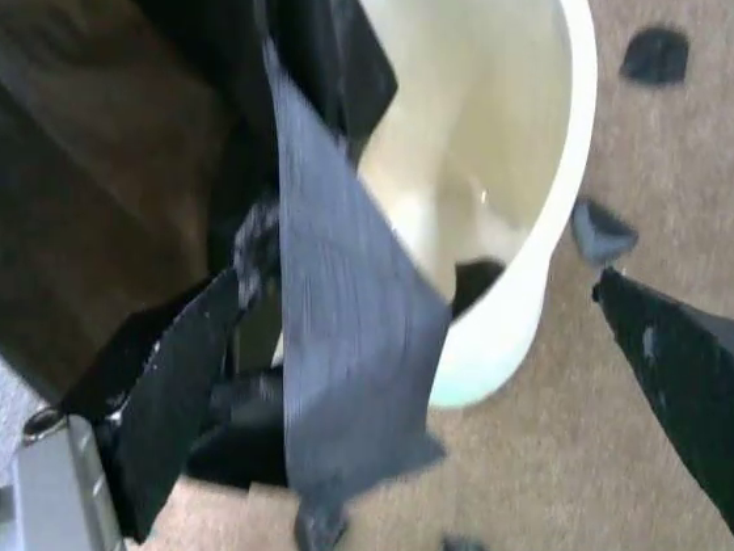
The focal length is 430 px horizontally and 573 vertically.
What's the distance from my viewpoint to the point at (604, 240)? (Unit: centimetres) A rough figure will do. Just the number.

42

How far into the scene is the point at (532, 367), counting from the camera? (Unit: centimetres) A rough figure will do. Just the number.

41

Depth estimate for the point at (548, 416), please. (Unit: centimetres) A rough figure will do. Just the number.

39

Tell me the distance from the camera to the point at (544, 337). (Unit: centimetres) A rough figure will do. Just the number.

41

